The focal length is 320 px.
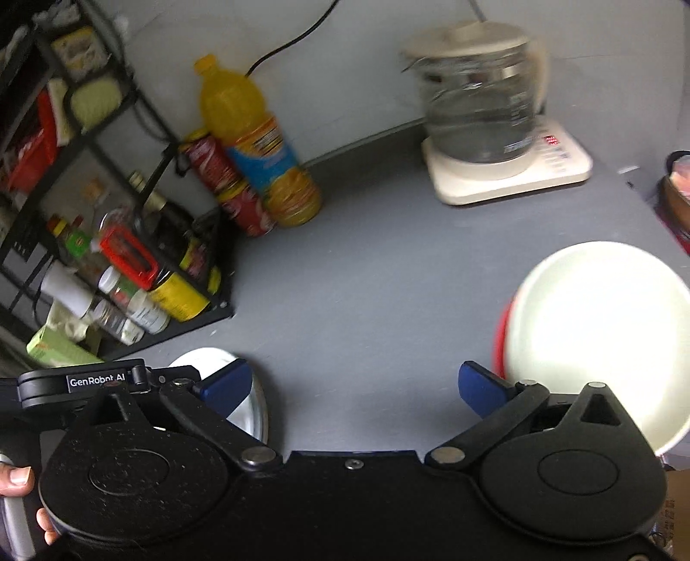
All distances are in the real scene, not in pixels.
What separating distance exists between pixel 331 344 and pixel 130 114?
442 mm

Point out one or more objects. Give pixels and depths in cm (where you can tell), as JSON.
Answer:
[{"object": "white plate", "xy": [250, 414], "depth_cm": 27.9}, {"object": "cream bowl", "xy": [600, 341]}, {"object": "orange juice bottle", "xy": [255, 143], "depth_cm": 35.2}, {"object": "glass kettle", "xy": [479, 95]}]

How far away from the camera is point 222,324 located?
1.343ft

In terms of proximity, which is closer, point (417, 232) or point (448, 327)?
point (448, 327)

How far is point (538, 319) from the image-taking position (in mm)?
179

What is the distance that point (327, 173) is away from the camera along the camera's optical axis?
1.591 ft

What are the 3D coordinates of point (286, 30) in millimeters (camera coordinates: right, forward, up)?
(-90, 315, 334)

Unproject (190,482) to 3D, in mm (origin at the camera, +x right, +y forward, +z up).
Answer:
(-29, 44, -35)

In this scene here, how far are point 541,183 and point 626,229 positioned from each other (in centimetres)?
12.1

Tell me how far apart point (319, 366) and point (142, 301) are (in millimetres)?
301

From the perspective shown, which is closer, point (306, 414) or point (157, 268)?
point (306, 414)

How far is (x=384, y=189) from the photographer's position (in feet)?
1.449

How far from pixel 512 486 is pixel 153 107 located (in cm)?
52.3

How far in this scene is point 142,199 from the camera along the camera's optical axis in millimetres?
295

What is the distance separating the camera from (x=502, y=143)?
0.300 metres

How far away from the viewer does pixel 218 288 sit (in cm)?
41.9

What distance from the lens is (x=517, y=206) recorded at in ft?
1.120

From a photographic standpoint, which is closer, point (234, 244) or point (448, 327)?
point (448, 327)
